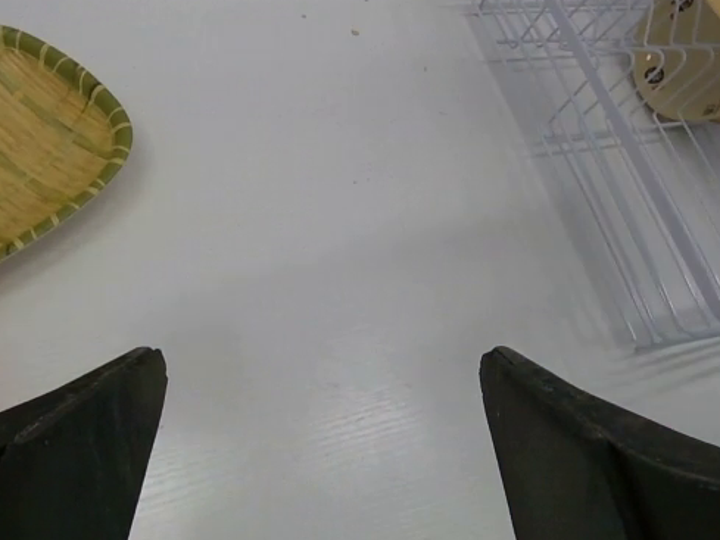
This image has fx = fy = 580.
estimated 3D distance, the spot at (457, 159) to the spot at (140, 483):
416 mm
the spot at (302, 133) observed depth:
471 mm
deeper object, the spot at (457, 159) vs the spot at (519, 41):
the spot at (519, 41)
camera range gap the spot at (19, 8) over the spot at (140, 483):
327 mm
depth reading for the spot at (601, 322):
462 mm
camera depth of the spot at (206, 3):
508 mm
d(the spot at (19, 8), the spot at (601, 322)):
529 mm
